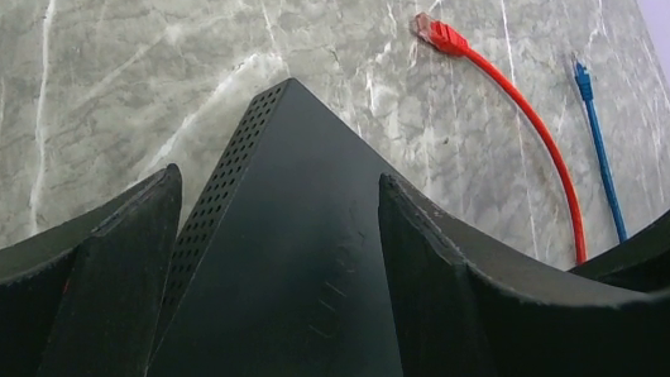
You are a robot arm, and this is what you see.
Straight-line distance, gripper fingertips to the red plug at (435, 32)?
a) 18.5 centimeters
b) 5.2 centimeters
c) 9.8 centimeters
a) 18.5 centimeters
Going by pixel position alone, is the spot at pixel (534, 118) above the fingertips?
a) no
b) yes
b) yes
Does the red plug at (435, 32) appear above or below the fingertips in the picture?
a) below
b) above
b) above
